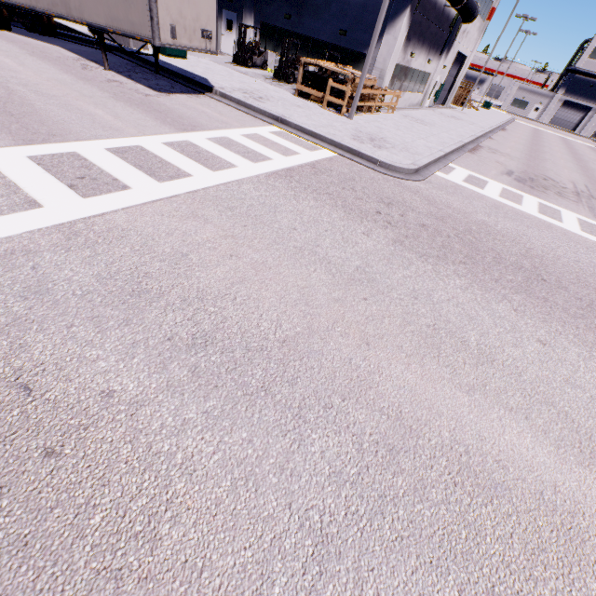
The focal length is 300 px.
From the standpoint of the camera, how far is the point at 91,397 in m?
2.68

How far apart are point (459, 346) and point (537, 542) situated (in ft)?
7.34

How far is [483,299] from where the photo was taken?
5.44 meters

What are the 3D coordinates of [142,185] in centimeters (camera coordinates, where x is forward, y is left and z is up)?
(566, 296, 213)

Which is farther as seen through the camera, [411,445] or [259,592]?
[411,445]

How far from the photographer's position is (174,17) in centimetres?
946

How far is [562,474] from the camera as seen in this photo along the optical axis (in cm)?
318

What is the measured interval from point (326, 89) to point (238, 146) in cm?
923

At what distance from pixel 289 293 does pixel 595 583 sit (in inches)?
159

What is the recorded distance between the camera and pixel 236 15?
22.0 metres

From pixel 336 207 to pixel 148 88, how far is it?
9.40m

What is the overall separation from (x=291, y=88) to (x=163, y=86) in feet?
29.6

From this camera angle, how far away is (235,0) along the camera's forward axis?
70.7 feet

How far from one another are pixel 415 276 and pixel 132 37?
1194cm

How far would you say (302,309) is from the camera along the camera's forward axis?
13.6ft

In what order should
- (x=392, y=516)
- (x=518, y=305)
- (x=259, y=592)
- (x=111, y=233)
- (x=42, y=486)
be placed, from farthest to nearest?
1. (x=518, y=305)
2. (x=111, y=233)
3. (x=392, y=516)
4. (x=42, y=486)
5. (x=259, y=592)

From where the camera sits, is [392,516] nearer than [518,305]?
Yes

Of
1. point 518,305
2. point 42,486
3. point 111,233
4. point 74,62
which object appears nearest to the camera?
point 42,486

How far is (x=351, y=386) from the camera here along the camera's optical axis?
11.1 feet

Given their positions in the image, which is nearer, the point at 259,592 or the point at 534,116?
the point at 259,592

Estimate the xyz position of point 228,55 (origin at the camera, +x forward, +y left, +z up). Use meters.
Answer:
(23.55, 5.48, 19.17)

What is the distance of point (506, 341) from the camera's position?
4.67 m

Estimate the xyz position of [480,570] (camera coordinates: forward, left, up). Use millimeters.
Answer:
(2385, -1464, -2180)
